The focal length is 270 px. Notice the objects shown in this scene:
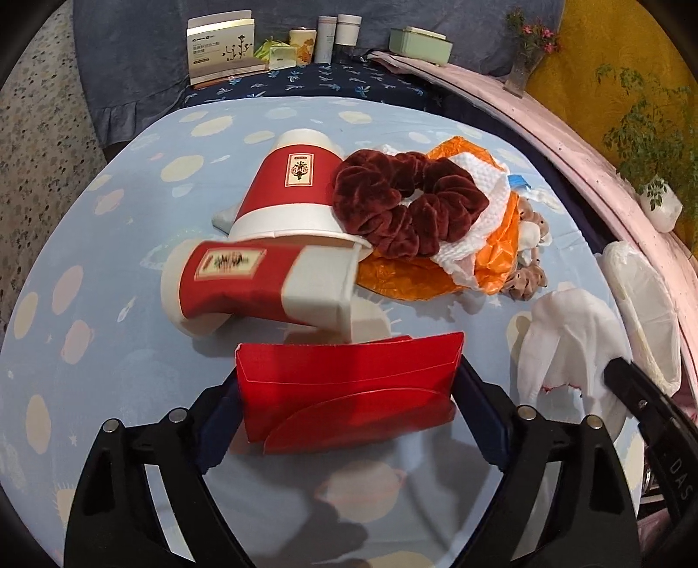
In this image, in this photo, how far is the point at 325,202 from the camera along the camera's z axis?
0.416 feet

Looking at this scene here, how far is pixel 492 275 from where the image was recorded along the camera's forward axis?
14.1 centimetres

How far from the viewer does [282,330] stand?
0.14m

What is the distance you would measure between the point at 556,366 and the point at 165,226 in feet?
0.95

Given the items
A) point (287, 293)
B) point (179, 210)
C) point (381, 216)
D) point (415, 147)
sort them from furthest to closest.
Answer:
point (415, 147), point (179, 210), point (381, 216), point (287, 293)

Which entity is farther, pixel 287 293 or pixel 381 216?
pixel 381 216

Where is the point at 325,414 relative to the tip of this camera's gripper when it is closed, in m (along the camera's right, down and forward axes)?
(-0.009, 0.014, -0.040)

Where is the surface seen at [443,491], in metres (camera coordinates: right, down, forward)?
(0.048, 0.106, 0.101)

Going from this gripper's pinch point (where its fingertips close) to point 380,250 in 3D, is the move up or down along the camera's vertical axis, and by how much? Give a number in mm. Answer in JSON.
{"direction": "up", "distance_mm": 50}

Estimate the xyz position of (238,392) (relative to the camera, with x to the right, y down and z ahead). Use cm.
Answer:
(-4.1, 4.0, 8.7)

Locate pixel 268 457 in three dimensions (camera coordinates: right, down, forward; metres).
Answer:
(-0.039, 0.083, 0.104)

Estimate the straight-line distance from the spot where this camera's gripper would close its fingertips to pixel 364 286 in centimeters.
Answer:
4.7

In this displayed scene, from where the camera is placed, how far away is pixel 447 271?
5.39 inches

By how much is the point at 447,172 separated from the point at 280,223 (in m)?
0.09

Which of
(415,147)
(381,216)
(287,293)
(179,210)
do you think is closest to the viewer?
(287,293)

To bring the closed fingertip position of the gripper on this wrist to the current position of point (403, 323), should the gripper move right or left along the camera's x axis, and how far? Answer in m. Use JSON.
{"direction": "right", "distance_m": 0.032}

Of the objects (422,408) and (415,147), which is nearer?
(422,408)

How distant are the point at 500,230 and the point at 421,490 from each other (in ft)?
0.50

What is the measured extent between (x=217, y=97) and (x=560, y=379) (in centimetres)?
68.3

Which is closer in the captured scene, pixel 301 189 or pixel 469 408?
pixel 469 408

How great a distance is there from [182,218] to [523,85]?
1262 millimetres

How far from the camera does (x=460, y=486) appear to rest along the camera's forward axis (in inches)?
4.02

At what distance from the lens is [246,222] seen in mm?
124

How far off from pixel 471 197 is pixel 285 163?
0.10 meters

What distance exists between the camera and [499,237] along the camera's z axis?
14.3cm

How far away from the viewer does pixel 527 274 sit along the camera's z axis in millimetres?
173

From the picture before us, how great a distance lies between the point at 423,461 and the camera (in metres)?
0.11
